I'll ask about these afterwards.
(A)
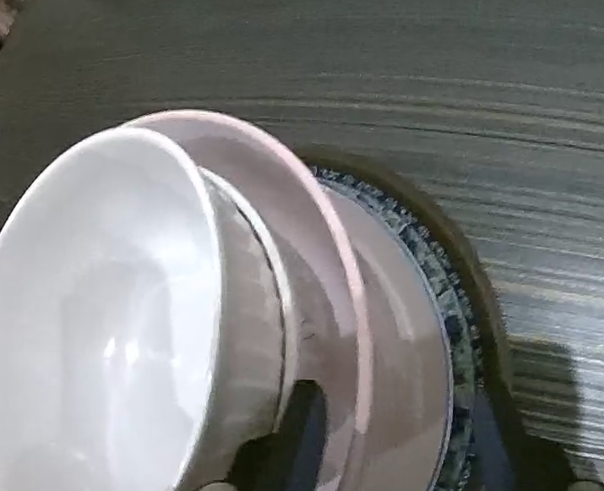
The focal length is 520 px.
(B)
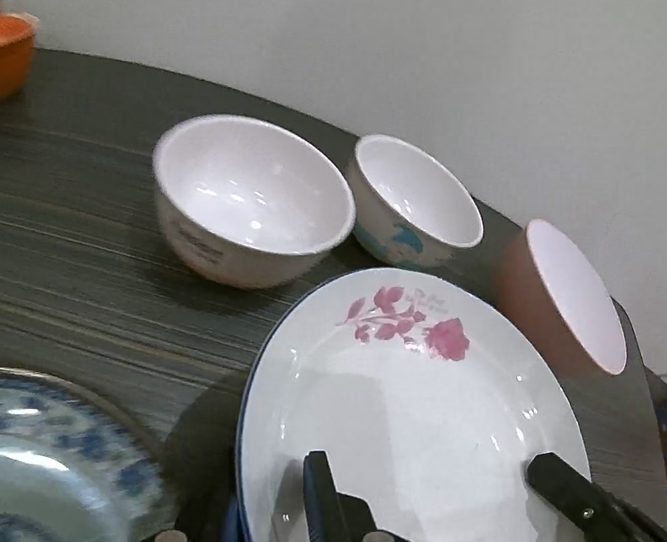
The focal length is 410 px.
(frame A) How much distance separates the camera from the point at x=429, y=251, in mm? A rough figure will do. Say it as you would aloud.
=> One hundred eighty-seven millimetres
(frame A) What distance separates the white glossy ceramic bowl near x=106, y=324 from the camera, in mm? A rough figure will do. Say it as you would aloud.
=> One hundred sixty-eight millimetres
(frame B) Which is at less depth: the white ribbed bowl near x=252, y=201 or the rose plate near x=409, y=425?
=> The rose plate
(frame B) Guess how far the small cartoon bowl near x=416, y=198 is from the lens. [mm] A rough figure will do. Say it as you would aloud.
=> Three hundred forty-one millimetres
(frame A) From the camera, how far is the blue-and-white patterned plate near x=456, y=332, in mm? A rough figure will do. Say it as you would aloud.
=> One hundred seventy-nine millimetres
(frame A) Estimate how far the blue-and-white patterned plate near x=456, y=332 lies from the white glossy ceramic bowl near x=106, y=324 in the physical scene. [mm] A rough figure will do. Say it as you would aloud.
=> One hundred twenty-three millimetres
